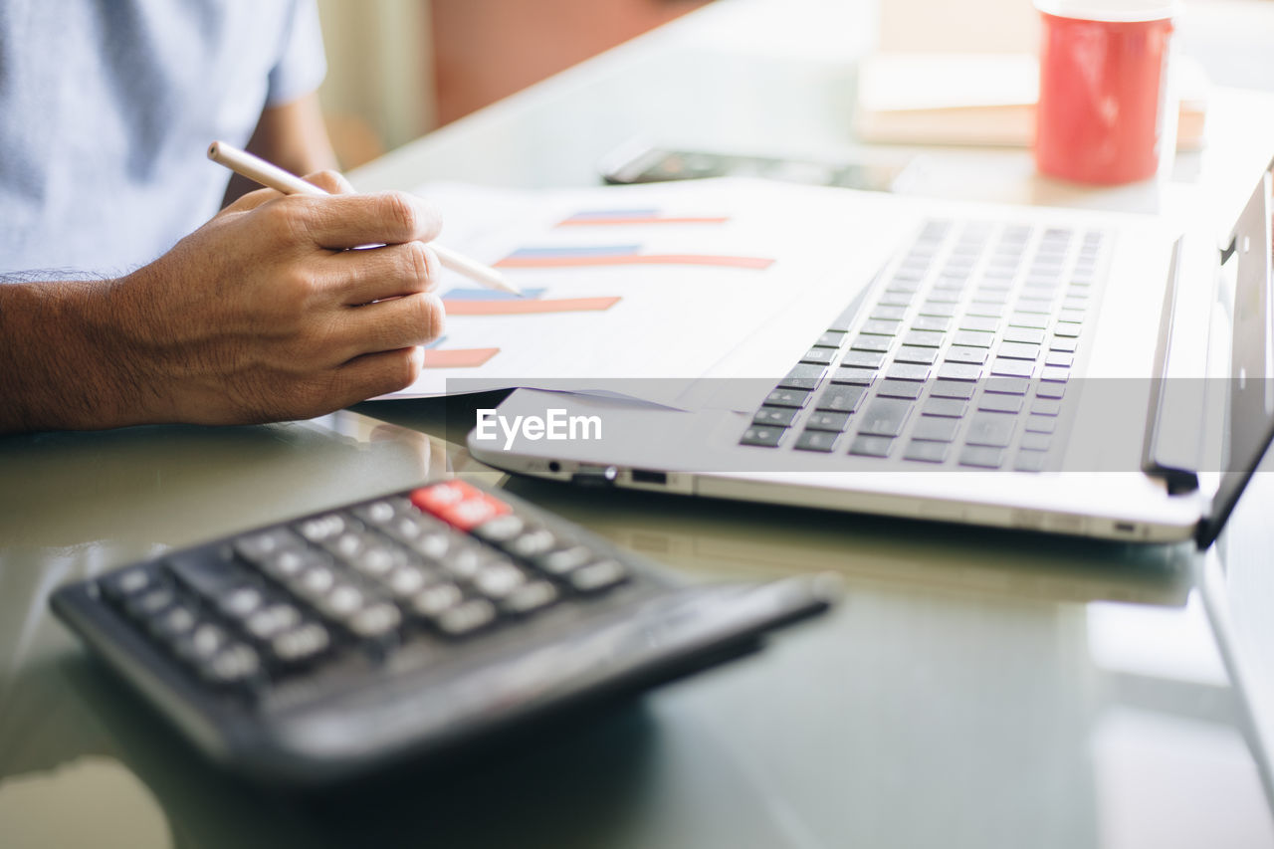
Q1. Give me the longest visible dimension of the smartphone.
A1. 153 mm

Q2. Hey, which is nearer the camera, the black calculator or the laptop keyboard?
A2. the black calculator

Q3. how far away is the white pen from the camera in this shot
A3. 654 mm

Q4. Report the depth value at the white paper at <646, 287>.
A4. 699 mm

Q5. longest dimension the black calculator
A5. 195 mm

